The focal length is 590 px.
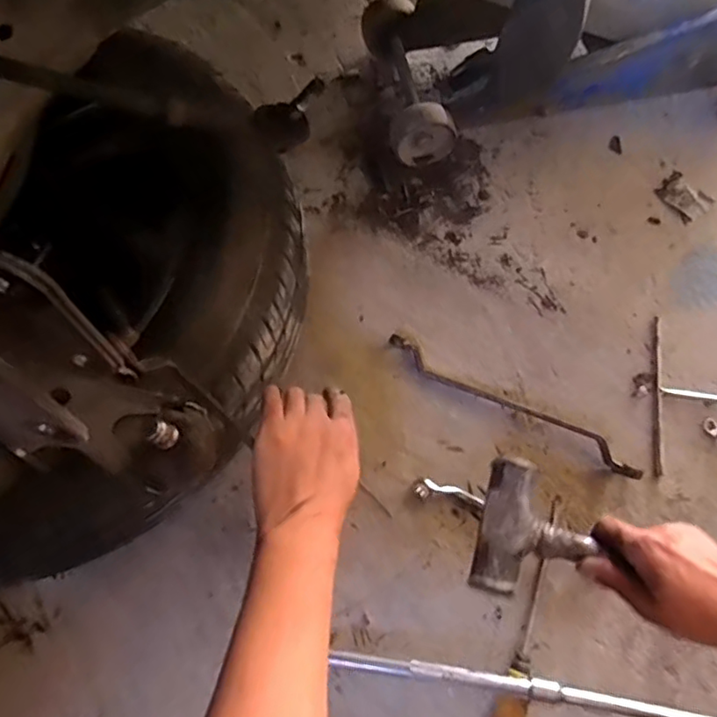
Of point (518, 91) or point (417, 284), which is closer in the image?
point (518, 91)

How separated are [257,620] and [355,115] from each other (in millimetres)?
685

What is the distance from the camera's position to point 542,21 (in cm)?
37.0

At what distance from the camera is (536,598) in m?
0.594

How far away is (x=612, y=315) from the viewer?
0.703 metres

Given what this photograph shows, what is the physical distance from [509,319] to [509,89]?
320mm

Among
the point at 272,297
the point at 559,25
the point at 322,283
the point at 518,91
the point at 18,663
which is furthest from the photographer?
the point at 322,283

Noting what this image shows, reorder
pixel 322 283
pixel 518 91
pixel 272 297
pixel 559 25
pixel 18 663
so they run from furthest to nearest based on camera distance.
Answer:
pixel 322 283 > pixel 18 663 > pixel 272 297 > pixel 518 91 > pixel 559 25

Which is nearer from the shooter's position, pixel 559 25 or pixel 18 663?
pixel 559 25

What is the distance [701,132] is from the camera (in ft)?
2.554

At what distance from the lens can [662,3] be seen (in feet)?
2.164

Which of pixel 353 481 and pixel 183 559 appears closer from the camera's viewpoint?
pixel 353 481

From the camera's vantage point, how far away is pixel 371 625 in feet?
1.926

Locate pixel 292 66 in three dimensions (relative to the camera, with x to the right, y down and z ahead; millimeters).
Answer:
(-99, -440, 864)

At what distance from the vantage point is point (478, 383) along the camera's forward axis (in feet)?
2.207

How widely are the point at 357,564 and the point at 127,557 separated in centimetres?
23.0

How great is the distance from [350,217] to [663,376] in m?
0.427

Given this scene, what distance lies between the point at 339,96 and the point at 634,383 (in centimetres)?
56.7

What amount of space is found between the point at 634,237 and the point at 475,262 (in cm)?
21.3

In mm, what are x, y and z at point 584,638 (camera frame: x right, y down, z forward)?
(222, 272, 584)

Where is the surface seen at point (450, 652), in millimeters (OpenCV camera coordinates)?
(88, 276, 573)

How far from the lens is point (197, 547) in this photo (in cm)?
61.5

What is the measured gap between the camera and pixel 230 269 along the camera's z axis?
0.514 m
